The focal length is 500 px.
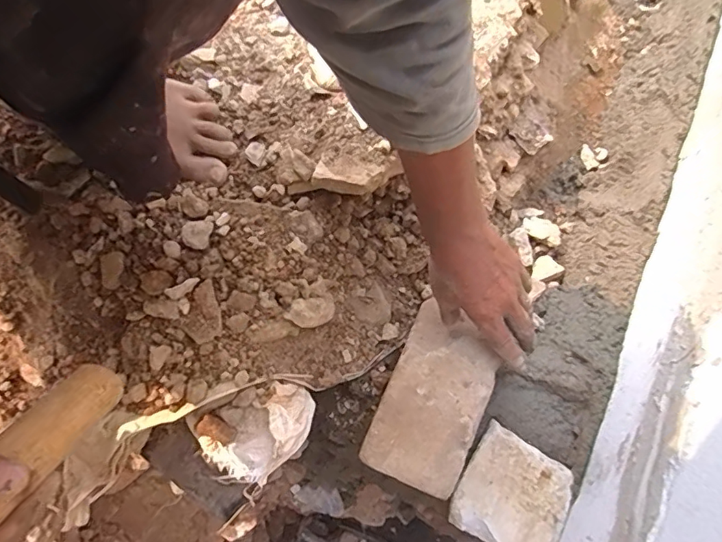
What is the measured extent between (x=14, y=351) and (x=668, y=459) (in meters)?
0.639

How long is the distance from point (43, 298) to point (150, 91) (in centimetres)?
38.2

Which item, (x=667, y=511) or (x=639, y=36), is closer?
(x=667, y=511)

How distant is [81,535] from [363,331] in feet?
1.485

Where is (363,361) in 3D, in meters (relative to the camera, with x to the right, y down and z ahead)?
(0.003, 0.101, 0.560)

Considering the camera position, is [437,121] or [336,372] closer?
[437,121]

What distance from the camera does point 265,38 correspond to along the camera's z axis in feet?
1.801

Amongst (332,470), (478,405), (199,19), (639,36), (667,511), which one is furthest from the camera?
(639,36)

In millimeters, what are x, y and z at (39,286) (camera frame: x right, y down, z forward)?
(-330, 16, 538)

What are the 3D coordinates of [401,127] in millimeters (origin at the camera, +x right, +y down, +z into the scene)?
(29, -102, 358)

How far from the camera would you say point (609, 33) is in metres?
0.798

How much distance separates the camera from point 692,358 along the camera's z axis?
38.6cm

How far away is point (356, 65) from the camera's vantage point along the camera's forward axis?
314 mm

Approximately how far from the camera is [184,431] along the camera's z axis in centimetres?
50.4

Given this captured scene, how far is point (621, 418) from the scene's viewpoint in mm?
475

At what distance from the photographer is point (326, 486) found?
0.710 meters

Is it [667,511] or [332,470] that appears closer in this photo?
[667,511]

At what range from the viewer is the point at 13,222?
1.728 feet

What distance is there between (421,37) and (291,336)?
0.322 metres

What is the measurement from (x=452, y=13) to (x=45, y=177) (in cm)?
43.0

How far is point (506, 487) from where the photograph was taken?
1.721 ft

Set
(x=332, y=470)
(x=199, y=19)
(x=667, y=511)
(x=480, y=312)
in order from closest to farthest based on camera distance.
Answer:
(x=199, y=19) < (x=667, y=511) < (x=480, y=312) < (x=332, y=470)

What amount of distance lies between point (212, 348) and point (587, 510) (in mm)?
386
